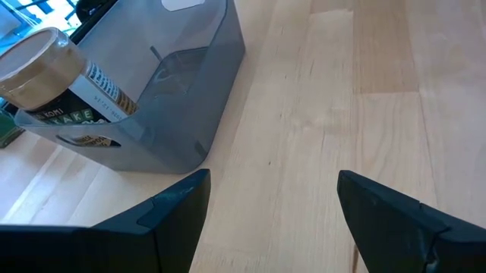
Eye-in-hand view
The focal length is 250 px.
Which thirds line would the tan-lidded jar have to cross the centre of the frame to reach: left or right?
right
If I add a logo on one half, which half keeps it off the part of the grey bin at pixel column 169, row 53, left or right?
right
